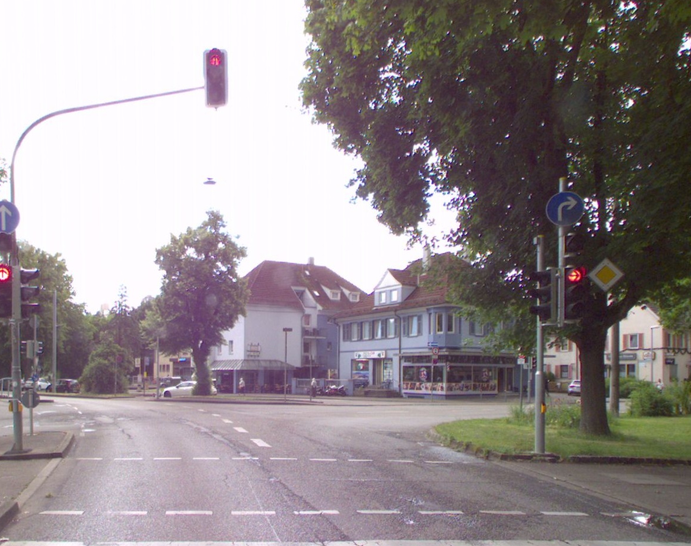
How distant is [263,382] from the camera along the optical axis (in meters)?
56.1

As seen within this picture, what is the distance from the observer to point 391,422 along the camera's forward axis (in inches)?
817

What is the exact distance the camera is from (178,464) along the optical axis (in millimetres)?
8820

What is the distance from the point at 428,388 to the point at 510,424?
2629cm

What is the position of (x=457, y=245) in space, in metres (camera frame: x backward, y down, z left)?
(-18.29, -0.69, -3.05)

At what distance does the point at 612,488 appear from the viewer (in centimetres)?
835

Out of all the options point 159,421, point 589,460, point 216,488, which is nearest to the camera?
point 216,488

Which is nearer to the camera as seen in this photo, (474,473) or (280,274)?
(474,473)

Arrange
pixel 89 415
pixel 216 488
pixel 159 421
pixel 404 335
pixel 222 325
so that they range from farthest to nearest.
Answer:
pixel 404 335 > pixel 222 325 > pixel 89 415 > pixel 159 421 > pixel 216 488

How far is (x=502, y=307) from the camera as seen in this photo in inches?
602

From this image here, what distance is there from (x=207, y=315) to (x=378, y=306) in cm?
1959

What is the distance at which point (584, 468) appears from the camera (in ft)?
33.6

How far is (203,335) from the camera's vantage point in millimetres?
36157

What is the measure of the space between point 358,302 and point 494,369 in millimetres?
13952

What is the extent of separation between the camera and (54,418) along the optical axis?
59.6 feet

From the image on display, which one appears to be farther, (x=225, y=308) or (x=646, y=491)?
(x=225, y=308)

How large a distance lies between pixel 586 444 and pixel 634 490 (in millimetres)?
5337

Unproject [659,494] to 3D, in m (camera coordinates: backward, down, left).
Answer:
(-8.09, 2.86, -3.93)

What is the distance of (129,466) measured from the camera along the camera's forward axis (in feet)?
27.9

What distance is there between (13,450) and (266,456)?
4.64 meters

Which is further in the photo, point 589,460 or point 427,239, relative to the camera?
point 427,239

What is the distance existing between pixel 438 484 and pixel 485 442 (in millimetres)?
4356

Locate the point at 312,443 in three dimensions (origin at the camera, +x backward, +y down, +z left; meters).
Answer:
(-12.62, 3.73, 0.76)
